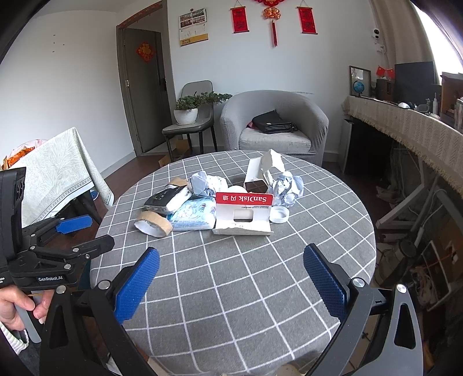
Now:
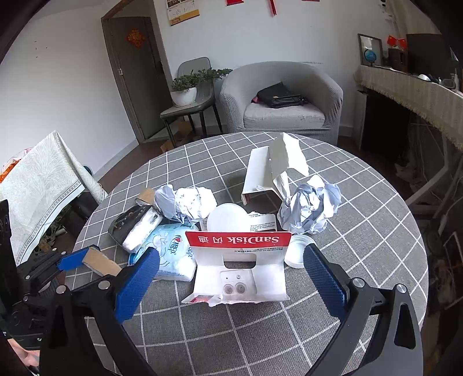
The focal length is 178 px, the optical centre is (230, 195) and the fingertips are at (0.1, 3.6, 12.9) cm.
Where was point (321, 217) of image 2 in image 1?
[289, 191]
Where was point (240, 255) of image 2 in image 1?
[244, 212]
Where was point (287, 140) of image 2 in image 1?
[273, 153]
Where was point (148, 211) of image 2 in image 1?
[184, 188]
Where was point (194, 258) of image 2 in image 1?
[215, 215]
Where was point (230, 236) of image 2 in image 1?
[240, 195]
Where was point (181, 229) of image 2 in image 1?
[205, 200]
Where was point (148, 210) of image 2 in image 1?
[183, 187]
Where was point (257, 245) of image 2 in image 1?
[254, 202]
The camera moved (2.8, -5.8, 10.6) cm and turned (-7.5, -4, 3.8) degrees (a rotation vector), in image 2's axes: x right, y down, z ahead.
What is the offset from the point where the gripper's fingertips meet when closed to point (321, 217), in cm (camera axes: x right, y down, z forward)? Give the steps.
Match in image 1: (289, 191)
Lens distortion: noticeable, but triangulation still works here
Without the rotation = (289, 191) rotated by (7.5, 4, -3.8) degrees = (303, 163)
Shift in y = 163 − 217 = -54 px
Pixels from centre = 163 − 195 = -32 px
Depth = (focal length × move down − pixels from centre × move ahead) ÷ shift = (178 × (-5.8) − (-32) × 10.6) ÷ (-54) = (-1032.4 − (-339.2)) ÷ (-54) = -693.2 ÷ (-54) = 12.8 cm
Right of the camera ≈ 7.2 cm
Down from the camera ≈ 1.8 cm
From the fingertips = (right, down, depth) − fingertips = (7.2, 1.8, 12.8) − (0.1, 3.6, 12.9) = (7.1, -1.8, -0.1) cm
If I closed now, would that point be between the fingertips? no
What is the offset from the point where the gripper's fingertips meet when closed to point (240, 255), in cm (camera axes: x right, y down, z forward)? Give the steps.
Match in image 1: (244, 212)
Lens distortion: small
Without the rotation = (244, 212) rotated by (7.5, 4, -3.8) degrees = (257, 187)
Shift in y = 187 − 255 = -68 px
Pixels from centre = 187 − 195 = -8 px
Depth = (focal length × move down − pixels from centre × move ahead) ÷ shift = (178 × (-5.8) − (-8) × 10.6) ÷ (-68) = (-1032.4 − (-84.8)) ÷ (-68) = -947.6 ÷ (-68) = 13.9 cm
Right of the camera ≈ 0.8 cm
Down from the camera ≈ 4.9 cm
From the fingertips = (right, down, depth) − fingertips = (0.8, 4.9, 13.9) − (0.1, 3.6, 12.9) = (0.7, 1.3, 1.0) cm
If I closed now, would that point be between the fingertips? maybe
